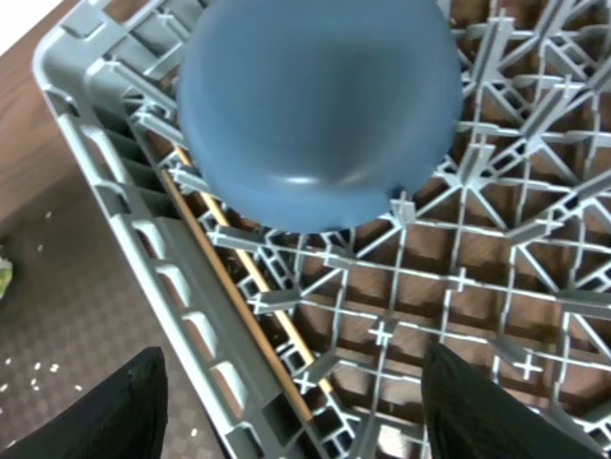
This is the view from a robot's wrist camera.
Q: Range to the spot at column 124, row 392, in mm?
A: Approximately 77 millimeters.
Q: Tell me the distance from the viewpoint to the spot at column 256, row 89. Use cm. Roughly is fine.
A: Around 25 centimeters.
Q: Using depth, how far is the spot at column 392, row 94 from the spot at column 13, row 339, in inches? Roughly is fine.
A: approx 17 inches
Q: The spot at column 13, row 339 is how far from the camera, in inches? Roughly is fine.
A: 16 inches or so.
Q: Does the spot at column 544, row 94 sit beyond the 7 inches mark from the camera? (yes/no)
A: yes
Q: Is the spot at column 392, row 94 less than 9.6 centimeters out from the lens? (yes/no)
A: no
